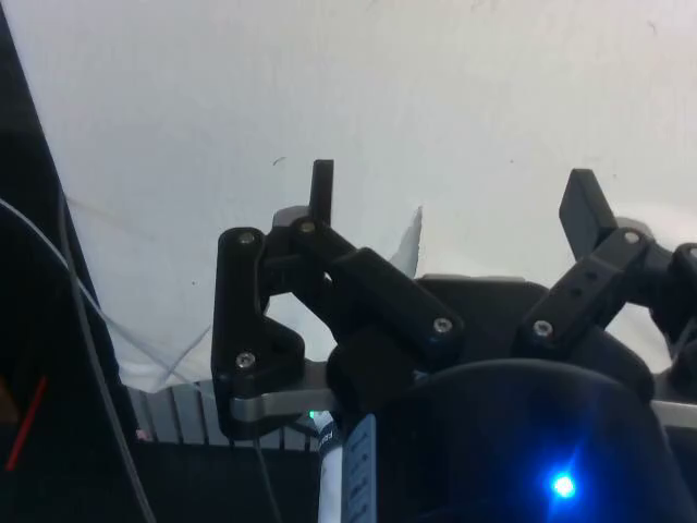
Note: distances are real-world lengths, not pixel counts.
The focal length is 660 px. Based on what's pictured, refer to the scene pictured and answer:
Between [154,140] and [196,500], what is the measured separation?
62.3cm

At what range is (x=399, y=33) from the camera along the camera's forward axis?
0.551 m

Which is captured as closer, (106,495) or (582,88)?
(582,88)

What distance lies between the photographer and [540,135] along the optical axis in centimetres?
61.6

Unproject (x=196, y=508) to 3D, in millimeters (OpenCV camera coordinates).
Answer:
(-237, 362, 1028)

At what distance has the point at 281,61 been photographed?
573 millimetres

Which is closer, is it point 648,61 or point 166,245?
point 648,61

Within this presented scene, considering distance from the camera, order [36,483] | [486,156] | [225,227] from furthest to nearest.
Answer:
[36,483] > [225,227] > [486,156]

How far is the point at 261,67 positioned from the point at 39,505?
817 millimetres

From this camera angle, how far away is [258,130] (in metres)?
0.624

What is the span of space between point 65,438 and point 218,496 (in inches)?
10.71

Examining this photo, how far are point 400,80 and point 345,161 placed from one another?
0.100 metres

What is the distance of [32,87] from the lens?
1.979 feet

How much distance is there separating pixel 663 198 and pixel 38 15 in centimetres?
59.5

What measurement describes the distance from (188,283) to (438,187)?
31.8 cm

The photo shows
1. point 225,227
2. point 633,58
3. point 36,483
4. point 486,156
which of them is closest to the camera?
point 633,58

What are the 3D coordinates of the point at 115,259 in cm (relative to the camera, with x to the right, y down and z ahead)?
(-26.8, -1.5, 76.0)

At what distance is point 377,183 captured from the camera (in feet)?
2.176

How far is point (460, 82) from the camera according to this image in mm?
581

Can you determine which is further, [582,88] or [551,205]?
[551,205]

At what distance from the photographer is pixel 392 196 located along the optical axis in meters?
0.675

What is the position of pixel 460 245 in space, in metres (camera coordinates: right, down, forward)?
(0.119, -0.030, 0.718)

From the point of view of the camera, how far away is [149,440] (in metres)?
1.058
